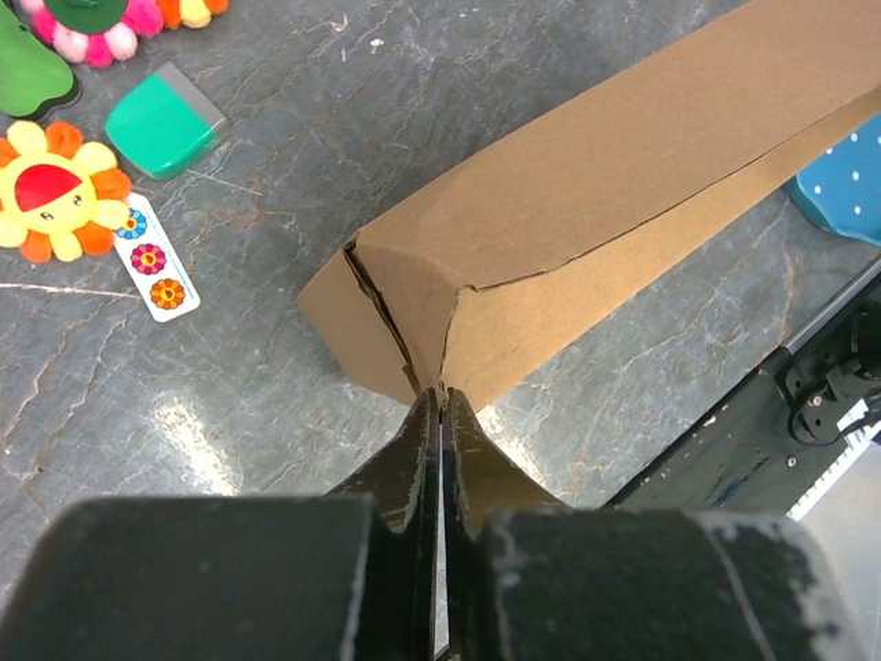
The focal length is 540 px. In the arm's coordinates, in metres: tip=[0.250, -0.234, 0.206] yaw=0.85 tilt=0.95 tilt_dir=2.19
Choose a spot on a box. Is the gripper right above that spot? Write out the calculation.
Box: at (470, 282)
Spot straight below the gripper: (356, 374)
Gap right in the picture: about -0.005 m, after correcting for the viewing angle (in raw pixels, the point is right of the landing spot)
Gap up in the picture: about 0.028 m
Picture right, in the arm's axes = (cos(yaw), sin(yaw)) = (cos(0.85), sin(0.85)) = (0.660, 0.751)
Picture up, in the arm's axes = (-sin(yaw), cos(yaw)) = (-0.751, 0.660)
Move = gap right * picture right + gap up * picture up = -0.005 * (0.660, 0.751) + 0.028 * (-0.751, 0.660) = (-0.024, 0.015) m
Goal = tip + move = (0.250, -0.234) + (-0.024, 0.015) = (0.226, -0.219) m
Length of the move = sqrt((-0.024)^2 + 0.015^2) = 0.028 m
Lined up (within 0.02 m)? 0.028 >= 0.02, so no
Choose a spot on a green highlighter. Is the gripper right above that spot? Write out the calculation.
Green highlighter: at (163, 124)
Spot straight below the gripper: (356, 374)
Gap right in the picture: about -0.104 m
Gap up in the picture: about 0.134 m
Picture right, in the arm's axes = (cos(yaw), sin(yaw)) = (cos(0.85), sin(0.85)) = (0.660, 0.751)
Picture up, in the arm's axes = (-sin(yaw), cos(yaw)) = (-0.751, 0.660)
Move = gap right * picture right + gap up * picture up = -0.104 * (0.660, 0.751) + 0.134 * (-0.751, 0.660) = (-0.169, 0.010) m
Goal = tip + move = (0.250, -0.234) + (-0.169, 0.010) = (0.081, -0.224) m
Length of the move = sqrt((-0.169)^2 + 0.010^2) = 0.169 m
Lined up (within 0.02 m)? 0.169 >= 0.02, so no
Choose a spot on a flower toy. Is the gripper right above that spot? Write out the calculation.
Flower toy: at (65, 189)
Spot straight below the gripper: (356, 374)
Gap right in the picture: about -0.148 m
Gap up in the picture: about 0.096 m
Picture right, in the arm's axes = (cos(yaw), sin(yaw)) = (cos(0.85), sin(0.85)) = (0.660, 0.751)
Picture up, in the arm's axes = (-sin(yaw), cos(yaw)) = (-0.751, 0.660)
Move = gap right * picture right + gap up * picture up = -0.148 * (0.660, 0.751) + 0.096 * (-0.751, 0.660) = (-0.170, -0.048) m
Goal = tip + move = (0.250, -0.234) + (-0.170, -0.048) = (0.080, -0.282) m
Length of the move = sqrt((-0.170)^2 + (-0.048)^2) = 0.177 m
Lined up (within 0.02 m)? 0.177 >= 0.02, so no
